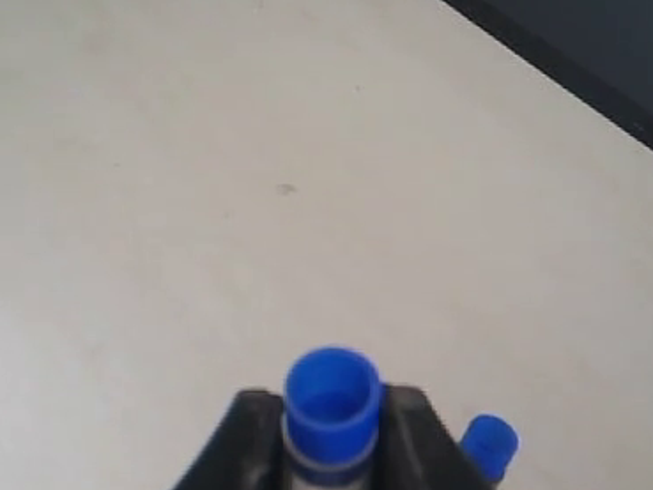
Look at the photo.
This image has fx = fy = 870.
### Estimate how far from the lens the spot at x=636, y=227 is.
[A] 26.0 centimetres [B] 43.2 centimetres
B

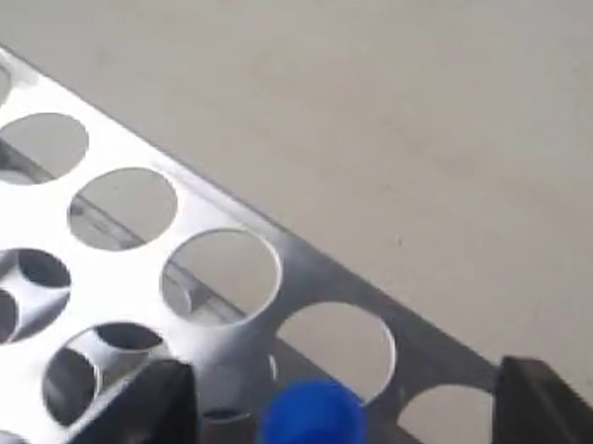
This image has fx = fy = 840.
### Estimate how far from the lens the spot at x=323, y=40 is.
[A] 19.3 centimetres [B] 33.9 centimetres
B

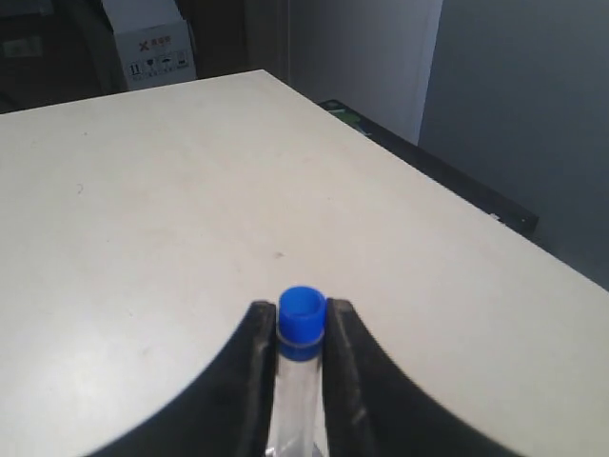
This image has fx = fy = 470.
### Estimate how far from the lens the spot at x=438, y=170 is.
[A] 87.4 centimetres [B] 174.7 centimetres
A

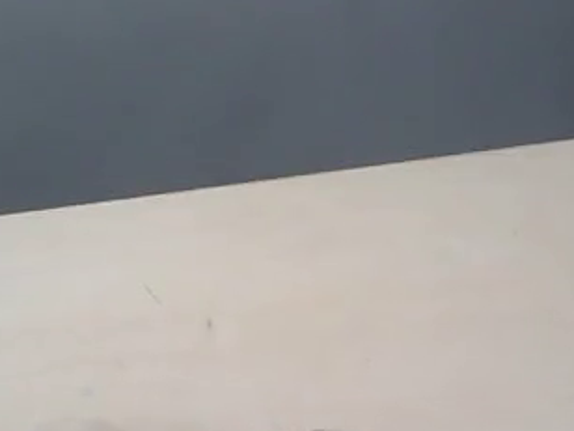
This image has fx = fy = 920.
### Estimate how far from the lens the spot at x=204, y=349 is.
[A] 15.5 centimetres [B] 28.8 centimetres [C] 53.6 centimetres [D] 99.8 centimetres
C

